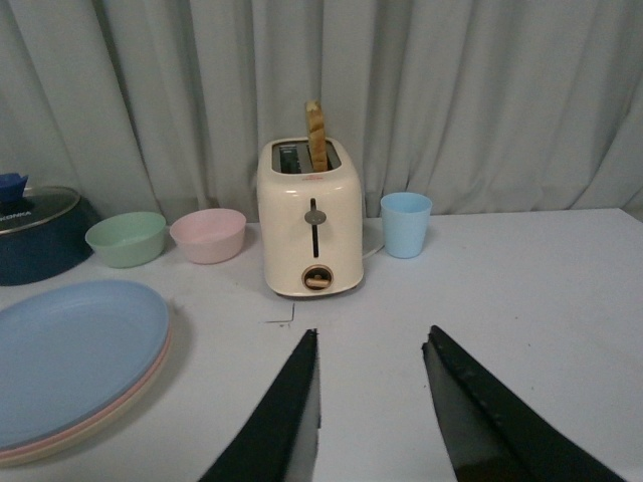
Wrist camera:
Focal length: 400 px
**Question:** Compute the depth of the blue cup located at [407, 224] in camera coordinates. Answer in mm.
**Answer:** Around 576 millimeters.

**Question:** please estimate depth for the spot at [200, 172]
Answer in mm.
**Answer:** Estimated at 647 millimeters.

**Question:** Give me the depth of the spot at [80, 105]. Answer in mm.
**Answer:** The depth is 586 millimeters.

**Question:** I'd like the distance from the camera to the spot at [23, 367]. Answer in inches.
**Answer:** The depth is 17.2 inches.

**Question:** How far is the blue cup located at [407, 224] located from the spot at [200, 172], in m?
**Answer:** My estimate is 0.339 meters.

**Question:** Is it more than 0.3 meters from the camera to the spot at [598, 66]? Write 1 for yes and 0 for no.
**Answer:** 1

